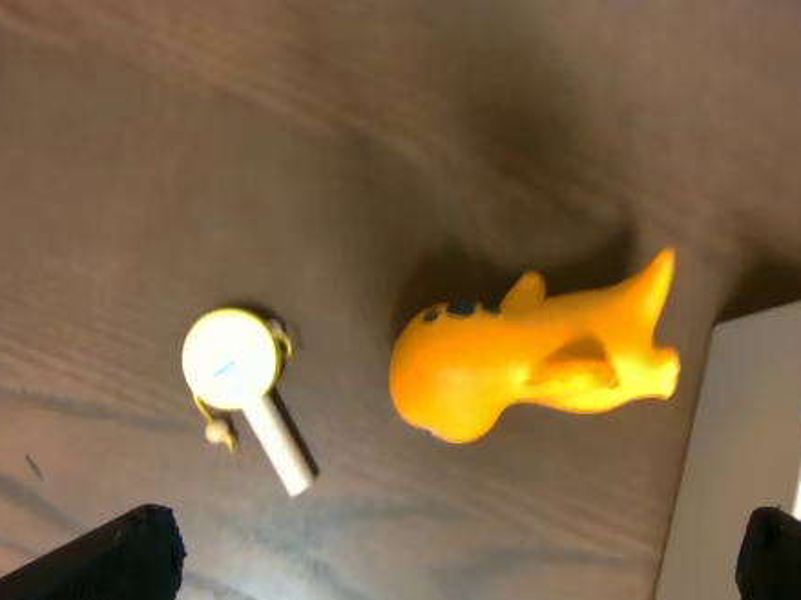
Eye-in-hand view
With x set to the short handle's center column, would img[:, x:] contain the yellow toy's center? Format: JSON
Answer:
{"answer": "yes"}
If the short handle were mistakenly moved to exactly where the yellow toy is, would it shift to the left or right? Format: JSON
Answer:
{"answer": "right"}
